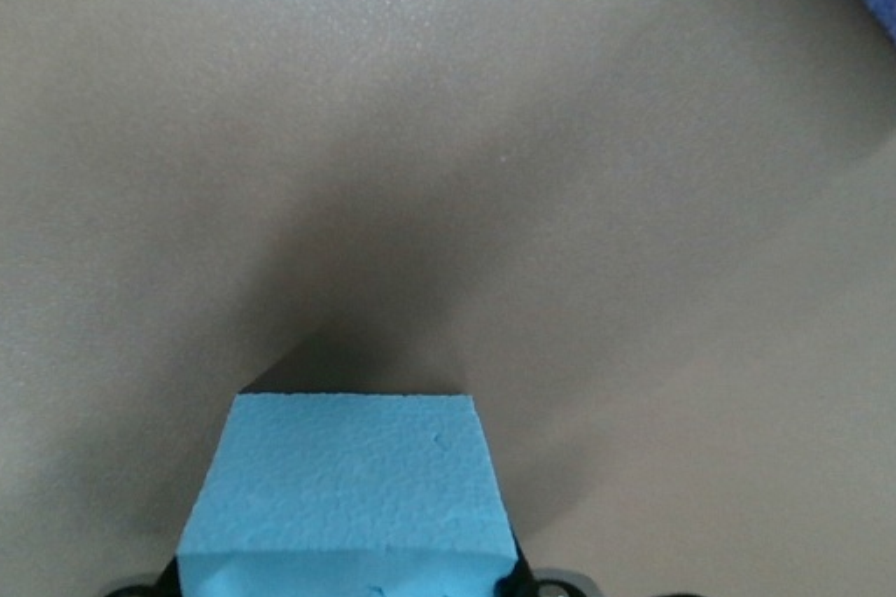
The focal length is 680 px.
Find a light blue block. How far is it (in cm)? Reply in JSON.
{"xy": [347, 548], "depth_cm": 11.6}
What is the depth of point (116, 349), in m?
0.161
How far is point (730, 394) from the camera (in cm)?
17.9
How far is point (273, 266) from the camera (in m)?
0.158
